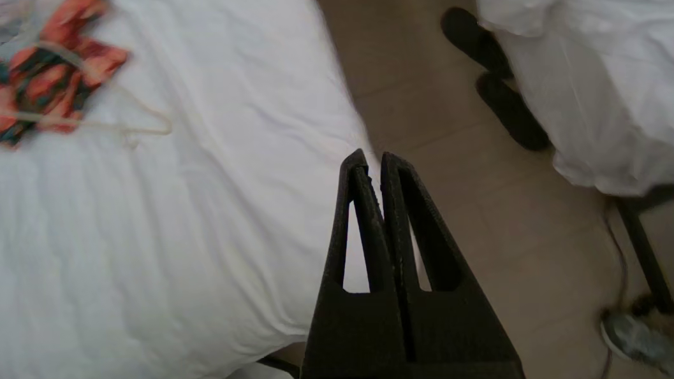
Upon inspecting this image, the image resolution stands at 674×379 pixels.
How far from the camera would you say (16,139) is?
0.571 meters

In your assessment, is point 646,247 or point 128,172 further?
point 646,247

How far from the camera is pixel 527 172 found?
120.0cm

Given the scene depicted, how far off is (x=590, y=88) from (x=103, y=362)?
34.55 inches

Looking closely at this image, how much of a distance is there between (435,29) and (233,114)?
0.907 metres

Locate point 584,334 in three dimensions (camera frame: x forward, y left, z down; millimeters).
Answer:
(1125, -691, 405)

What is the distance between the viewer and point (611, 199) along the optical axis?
118.8 cm

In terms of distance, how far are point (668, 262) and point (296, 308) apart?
1110 millimetres

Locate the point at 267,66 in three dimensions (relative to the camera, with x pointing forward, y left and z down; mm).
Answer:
(597, 100, -179)

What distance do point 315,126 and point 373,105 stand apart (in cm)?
67.2

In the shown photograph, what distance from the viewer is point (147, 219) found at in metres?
0.561

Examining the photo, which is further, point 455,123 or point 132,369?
point 455,123

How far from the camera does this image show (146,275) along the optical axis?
1.807ft

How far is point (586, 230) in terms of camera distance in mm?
1175

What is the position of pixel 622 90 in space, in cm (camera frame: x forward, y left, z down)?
(66.1, -47.4, -16.5)

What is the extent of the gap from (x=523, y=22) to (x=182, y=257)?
723 millimetres

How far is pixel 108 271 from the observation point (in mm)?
551

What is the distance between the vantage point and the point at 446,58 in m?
1.249

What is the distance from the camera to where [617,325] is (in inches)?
42.84

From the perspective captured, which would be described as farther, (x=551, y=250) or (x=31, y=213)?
(x=551, y=250)

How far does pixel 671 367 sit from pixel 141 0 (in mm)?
1452
